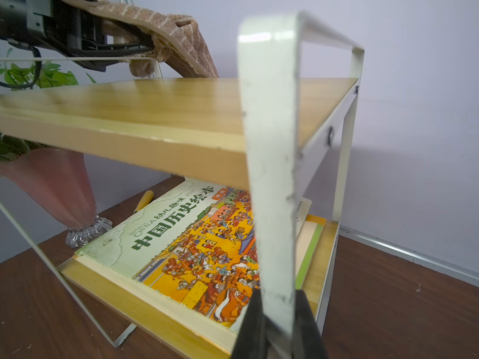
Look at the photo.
### How far left or right, up or down, and forward or back must the fingertips move to reach the white frame bar at (271,36)? Measure in meters.
0.001 to the right / 0.094 up / 0.013 back

### What's the spacing between the jaw tips and the book at (177,255)? Measure in meters. Just the number.
0.179

